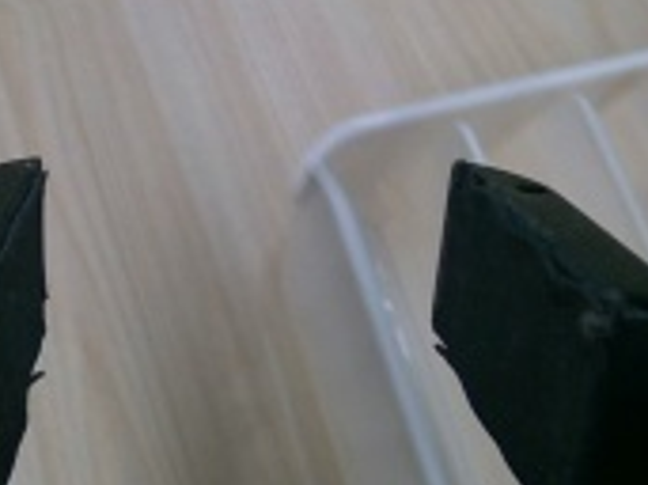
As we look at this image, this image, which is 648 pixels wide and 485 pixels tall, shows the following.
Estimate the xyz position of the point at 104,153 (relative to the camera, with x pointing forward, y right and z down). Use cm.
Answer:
(22.2, -6.1, -2.5)

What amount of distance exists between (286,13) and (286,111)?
0.03 m

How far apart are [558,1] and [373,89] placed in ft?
0.23

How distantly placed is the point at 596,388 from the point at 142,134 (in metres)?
0.17

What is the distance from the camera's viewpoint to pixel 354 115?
243 mm

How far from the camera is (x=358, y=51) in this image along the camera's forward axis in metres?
0.25

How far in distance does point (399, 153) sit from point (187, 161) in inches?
2.40

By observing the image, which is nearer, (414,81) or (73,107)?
(73,107)

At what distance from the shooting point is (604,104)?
263 millimetres

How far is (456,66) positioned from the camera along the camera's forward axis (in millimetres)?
256

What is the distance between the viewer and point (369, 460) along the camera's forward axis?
8.51 inches

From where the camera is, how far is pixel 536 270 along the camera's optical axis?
87 millimetres

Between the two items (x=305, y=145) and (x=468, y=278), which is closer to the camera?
(x=468, y=278)

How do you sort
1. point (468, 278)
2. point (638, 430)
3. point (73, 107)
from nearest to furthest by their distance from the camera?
point (638, 430) → point (468, 278) → point (73, 107)

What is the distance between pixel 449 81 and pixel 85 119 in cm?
10.9

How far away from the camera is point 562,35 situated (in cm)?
26.8

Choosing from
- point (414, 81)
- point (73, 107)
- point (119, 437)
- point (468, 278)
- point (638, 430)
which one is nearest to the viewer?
point (638, 430)

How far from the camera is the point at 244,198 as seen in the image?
228 mm

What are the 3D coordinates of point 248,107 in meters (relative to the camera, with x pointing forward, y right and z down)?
(0.236, -0.022, -0.039)

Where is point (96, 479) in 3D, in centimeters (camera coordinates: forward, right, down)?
(19.8, -5.5, 5.7)

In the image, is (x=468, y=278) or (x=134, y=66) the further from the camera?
(x=134, y=66)

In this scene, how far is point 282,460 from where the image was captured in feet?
0.69

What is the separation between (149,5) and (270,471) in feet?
0.45
